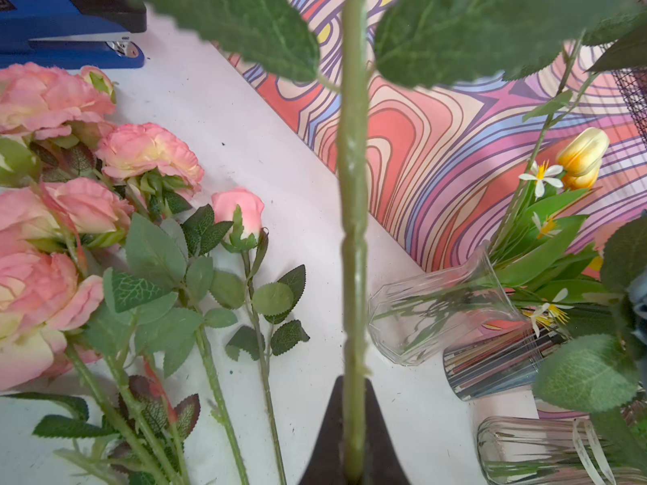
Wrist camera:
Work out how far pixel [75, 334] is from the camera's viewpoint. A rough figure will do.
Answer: 16 centimeters.
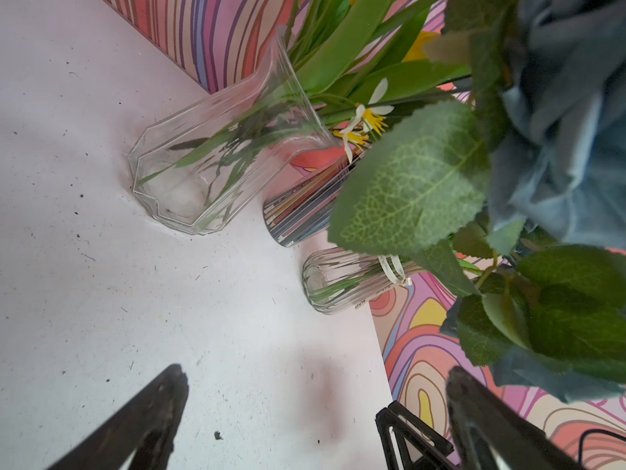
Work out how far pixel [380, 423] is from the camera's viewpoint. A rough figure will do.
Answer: 28 centimeters.
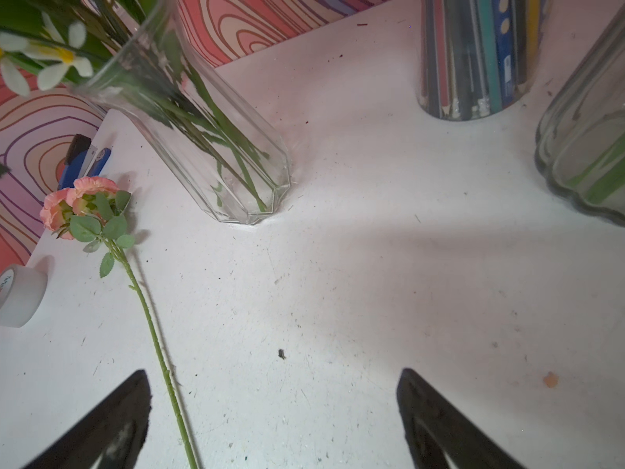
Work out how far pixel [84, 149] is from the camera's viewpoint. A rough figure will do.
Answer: 47 centimeters.
